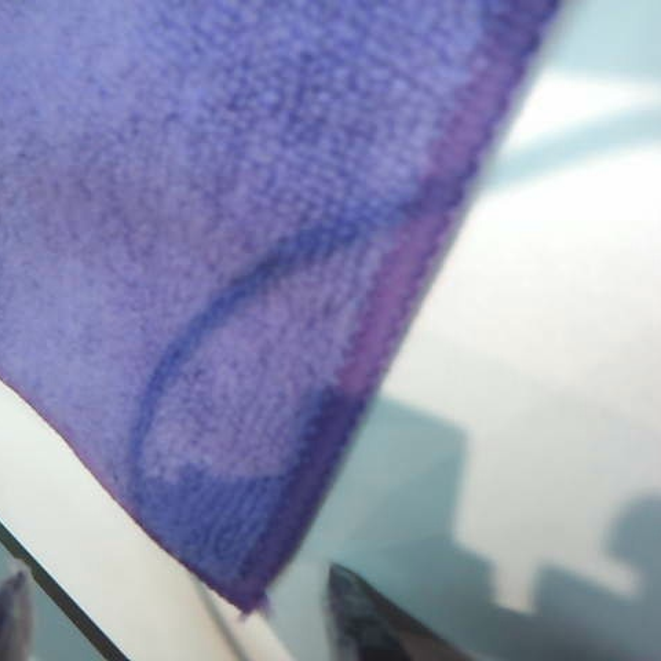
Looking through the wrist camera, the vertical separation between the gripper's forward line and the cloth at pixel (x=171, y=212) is 5 cm up.
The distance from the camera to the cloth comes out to 9 cm.
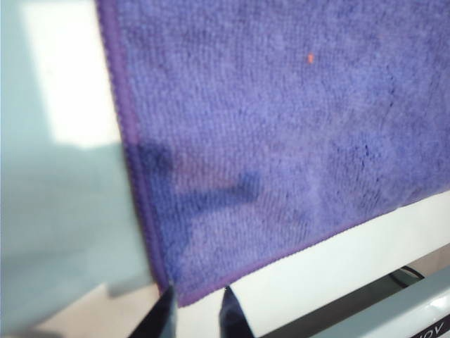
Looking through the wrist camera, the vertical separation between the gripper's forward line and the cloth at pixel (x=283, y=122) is 4 cm up.
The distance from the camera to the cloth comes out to 12 cm.
